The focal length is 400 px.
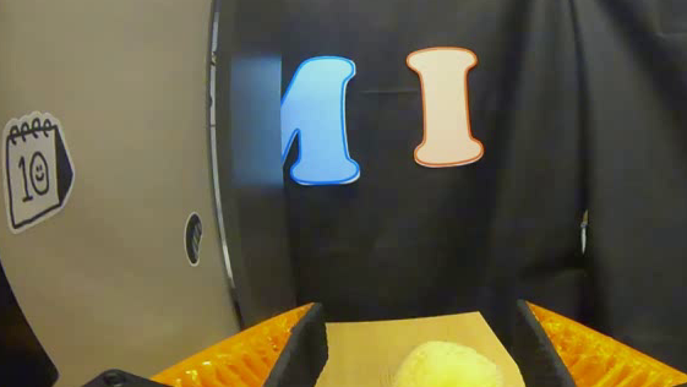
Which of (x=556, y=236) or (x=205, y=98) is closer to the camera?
(x=205, y=98)

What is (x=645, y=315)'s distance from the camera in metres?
0.595

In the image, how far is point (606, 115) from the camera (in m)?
0.651

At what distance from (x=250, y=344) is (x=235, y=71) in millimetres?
277

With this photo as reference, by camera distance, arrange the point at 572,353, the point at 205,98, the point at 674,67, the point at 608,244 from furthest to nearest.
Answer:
the point at 608,244
the point at 674,67
the point at 205,98
the point at 572,353

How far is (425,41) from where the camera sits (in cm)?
74.2

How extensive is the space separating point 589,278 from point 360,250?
513mm

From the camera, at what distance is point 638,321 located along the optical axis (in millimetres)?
609

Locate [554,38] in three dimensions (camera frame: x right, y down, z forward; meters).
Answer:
(0.470, -0.396, 0.725)

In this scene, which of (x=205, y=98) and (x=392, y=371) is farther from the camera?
(x=392, y=371)

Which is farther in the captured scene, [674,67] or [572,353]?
[674,67]

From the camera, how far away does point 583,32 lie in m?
0.669

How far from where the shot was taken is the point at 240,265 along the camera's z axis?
35.8 centimetres

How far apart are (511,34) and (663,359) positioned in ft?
2.974

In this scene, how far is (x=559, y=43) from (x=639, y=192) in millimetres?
424

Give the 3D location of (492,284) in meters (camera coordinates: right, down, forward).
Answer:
(0.324, 0.241, 0.810)

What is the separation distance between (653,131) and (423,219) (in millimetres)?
516

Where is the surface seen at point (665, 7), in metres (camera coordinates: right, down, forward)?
(0.624, -0.408, 0.489)

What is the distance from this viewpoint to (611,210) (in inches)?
26.16

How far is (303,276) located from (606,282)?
636 mm

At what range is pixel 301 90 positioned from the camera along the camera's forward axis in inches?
28.04

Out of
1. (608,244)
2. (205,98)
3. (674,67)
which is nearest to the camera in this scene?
(205,98)

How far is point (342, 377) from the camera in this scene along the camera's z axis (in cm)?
58.7
